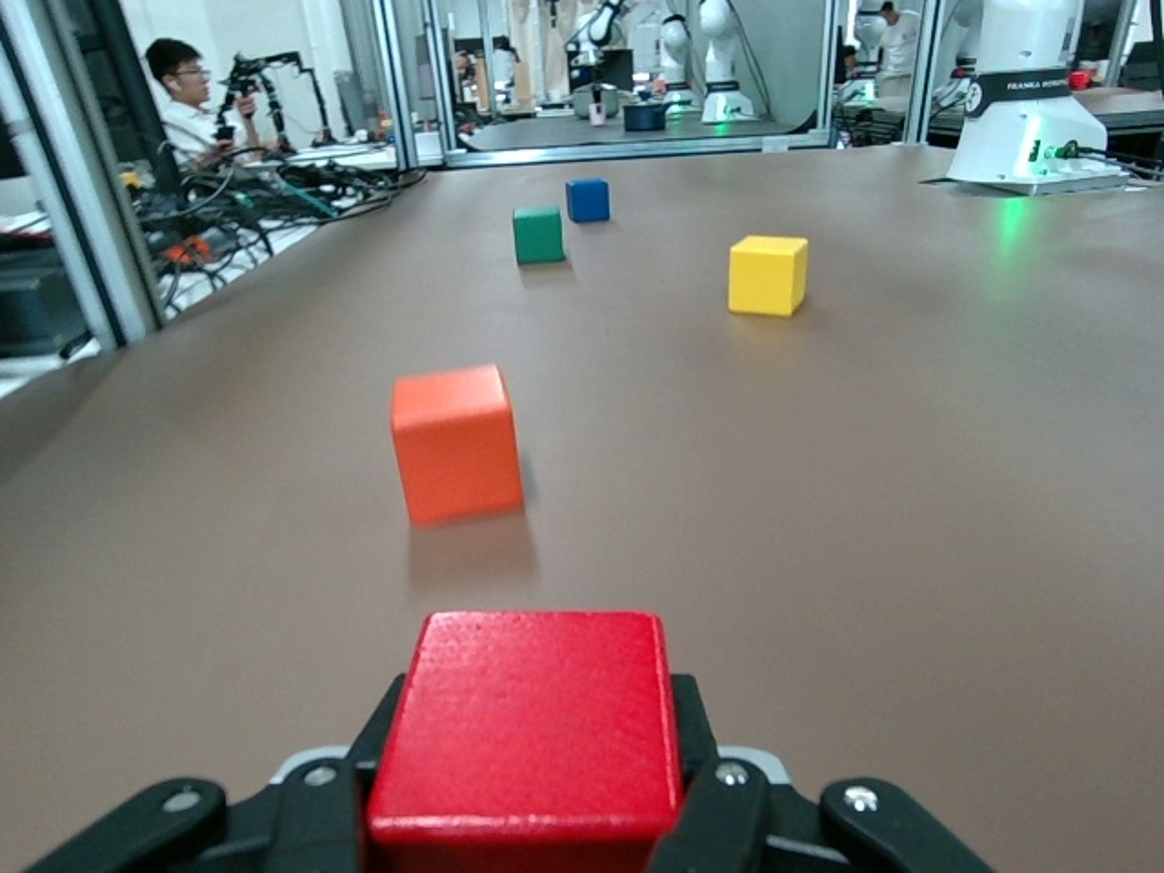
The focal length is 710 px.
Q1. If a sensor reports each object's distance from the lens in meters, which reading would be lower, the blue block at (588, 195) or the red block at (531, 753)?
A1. The red block

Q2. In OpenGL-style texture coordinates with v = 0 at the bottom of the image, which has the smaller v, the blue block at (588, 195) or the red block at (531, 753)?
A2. The red block

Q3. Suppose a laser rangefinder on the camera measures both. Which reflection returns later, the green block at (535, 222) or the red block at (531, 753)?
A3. The green block

